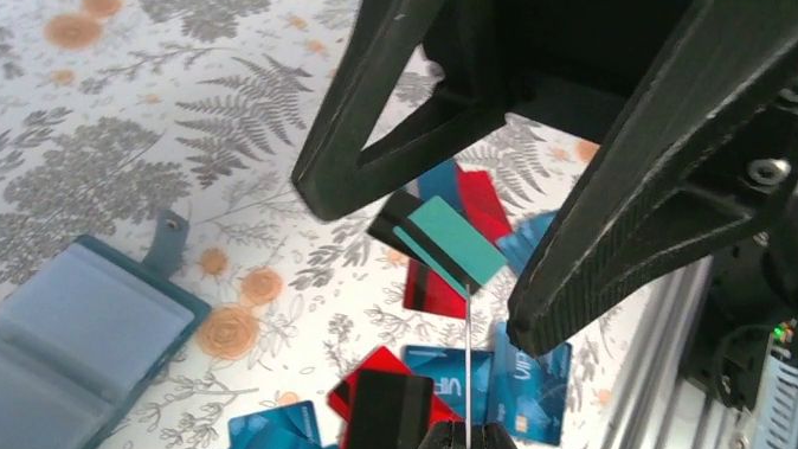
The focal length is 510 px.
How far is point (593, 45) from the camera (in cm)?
13.3
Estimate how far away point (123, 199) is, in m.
0.38
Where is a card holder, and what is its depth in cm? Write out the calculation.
Location: (63, 372)
Edges: (1, 302), (128, 413)
Apparent size = √((128 - 1)² + (413 - 302)²) = 169 px
True size ≈ 10.4 cm
Distance from the camera = focal length × true size / apparent size = 510 × 10.4 / 169 = 31.4 cm
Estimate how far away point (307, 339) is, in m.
0.37
